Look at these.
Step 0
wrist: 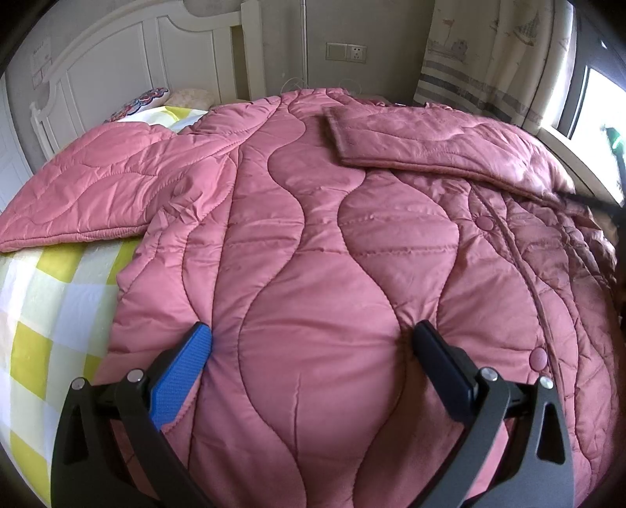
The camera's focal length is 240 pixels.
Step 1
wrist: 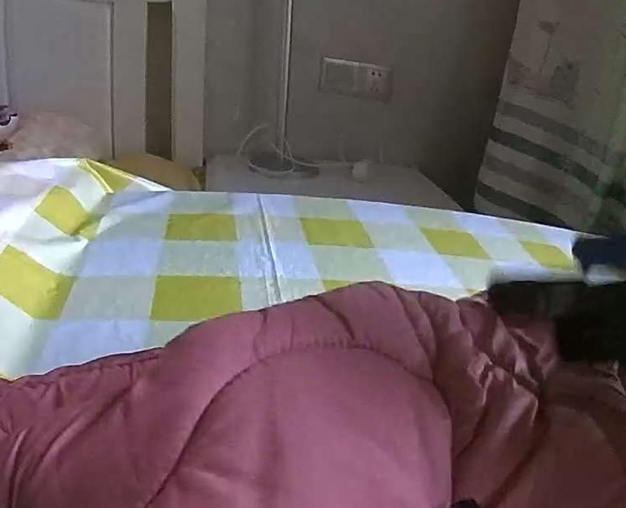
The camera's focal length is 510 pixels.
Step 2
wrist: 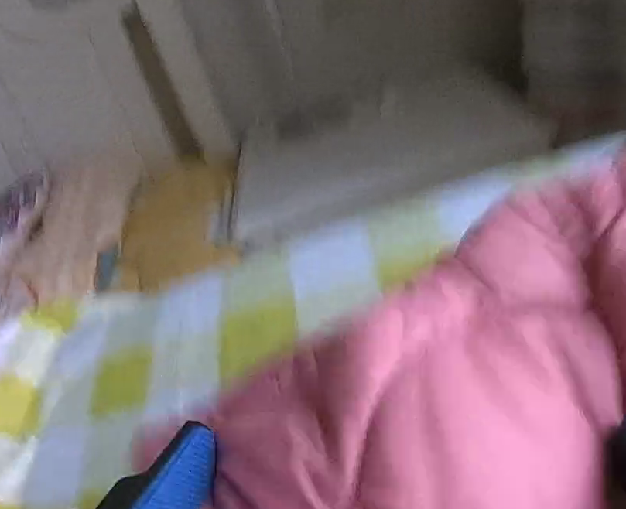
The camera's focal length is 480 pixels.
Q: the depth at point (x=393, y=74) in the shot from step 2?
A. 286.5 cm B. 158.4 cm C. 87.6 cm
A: C
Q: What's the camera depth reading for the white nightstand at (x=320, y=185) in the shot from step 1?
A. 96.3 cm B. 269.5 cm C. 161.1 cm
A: A
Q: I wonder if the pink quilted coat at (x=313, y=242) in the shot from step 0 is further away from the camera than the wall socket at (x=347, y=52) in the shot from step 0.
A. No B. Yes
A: A
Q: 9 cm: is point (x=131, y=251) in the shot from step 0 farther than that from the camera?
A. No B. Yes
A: B
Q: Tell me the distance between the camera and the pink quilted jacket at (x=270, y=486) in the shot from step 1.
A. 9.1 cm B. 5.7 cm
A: A
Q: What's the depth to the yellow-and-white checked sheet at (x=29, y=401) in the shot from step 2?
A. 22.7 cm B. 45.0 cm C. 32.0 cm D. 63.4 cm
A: C
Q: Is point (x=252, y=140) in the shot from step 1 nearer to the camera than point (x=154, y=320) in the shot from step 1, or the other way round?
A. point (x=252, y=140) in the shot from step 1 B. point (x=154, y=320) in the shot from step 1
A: B
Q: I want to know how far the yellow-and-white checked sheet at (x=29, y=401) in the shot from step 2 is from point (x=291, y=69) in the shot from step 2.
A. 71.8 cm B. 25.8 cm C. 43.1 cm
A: A
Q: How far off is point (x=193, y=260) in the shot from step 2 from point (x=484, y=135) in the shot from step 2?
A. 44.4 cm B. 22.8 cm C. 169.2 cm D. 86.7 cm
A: A
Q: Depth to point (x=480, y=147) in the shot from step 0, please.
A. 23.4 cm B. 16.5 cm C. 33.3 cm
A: B
